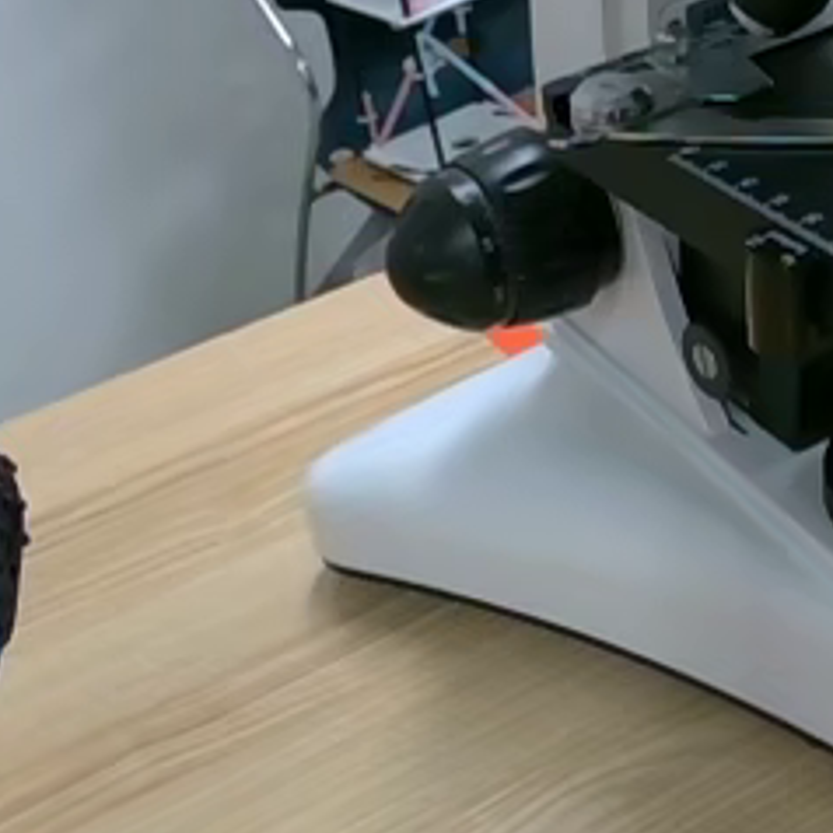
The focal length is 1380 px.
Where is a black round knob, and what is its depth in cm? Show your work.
Position in the image: (509, 239)
Endpoints: (455, 166), (545, 316)
Size in the image = sqrt((545 - 455)**2 + (316 - 166)**2) = 175 px
Real size ~ 4.8 cm
Distance = focal length * real size / size in the image = 1380 * 4.8 / 175 = 37.9 cm
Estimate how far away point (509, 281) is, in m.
0.375
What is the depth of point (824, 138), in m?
0.275
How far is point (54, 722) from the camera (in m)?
0.447
